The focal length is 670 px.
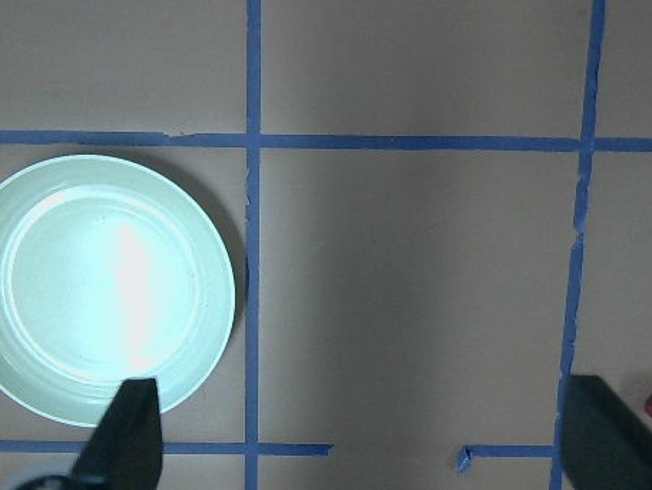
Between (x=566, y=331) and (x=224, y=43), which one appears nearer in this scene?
(x=224, y=43)

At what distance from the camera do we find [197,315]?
490 mm

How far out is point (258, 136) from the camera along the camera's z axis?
0.47m

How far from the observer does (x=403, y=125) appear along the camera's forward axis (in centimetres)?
47.5

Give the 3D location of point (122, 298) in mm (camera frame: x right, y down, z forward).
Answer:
(-150, 39, 490)

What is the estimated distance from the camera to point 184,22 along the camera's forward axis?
458mm

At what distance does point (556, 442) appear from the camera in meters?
0.52

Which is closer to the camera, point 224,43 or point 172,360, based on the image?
point 224,43

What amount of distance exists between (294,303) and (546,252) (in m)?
0.19

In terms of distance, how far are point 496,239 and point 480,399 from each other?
12.4 centimetres

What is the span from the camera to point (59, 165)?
462 mm

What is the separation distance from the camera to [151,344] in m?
0.50

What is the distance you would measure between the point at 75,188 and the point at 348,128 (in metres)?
0.20

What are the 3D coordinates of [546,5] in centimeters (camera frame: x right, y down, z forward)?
(15.2, -16.6, 46.3)

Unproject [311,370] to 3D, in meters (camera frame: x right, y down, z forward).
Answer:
(-0.011, 0.095, 0.507)

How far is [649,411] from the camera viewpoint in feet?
1.70

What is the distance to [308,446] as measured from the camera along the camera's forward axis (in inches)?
20.44

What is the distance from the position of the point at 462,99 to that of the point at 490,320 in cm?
16.4

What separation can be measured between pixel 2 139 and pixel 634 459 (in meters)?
0.47

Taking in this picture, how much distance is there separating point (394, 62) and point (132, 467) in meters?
0.39
